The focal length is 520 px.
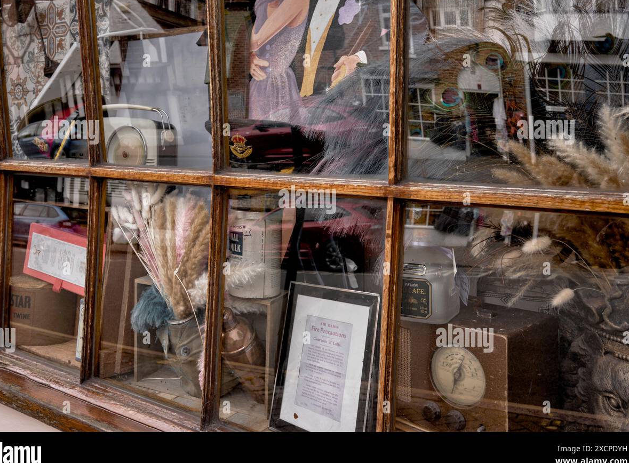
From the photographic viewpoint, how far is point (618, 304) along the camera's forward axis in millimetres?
830

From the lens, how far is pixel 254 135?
1.16 meters

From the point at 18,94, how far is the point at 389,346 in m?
1.36

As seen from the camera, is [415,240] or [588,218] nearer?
[588,218]

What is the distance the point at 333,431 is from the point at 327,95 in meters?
0.69

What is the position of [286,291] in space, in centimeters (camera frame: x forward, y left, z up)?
(116, 6, -13)

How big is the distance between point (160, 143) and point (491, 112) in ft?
2.61

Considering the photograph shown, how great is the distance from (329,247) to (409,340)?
0.83ft

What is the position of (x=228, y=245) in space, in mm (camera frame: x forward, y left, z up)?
(1168, 194, -30)

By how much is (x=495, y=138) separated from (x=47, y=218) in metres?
1.27

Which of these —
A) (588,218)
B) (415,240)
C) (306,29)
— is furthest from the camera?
(306,29)

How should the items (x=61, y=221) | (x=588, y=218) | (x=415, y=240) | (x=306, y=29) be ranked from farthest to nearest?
(x=61, y=221) > (x=306, y=29) > (x=415, y=240) > (x=588, y=218)

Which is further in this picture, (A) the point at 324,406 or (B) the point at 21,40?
(B) the point at 21,40

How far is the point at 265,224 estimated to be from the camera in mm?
1149

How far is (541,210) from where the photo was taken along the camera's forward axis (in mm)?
838

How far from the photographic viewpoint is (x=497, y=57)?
93 cm

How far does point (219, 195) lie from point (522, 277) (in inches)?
25.3

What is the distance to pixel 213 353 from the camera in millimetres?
1160

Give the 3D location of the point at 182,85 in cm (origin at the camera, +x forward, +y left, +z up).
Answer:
(127, 32, 36)

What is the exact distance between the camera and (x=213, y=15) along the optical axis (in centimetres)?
114

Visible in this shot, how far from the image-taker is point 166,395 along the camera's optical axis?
1273 millimetres

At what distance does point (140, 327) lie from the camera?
1349 mm

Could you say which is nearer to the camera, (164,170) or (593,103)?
(593,103)
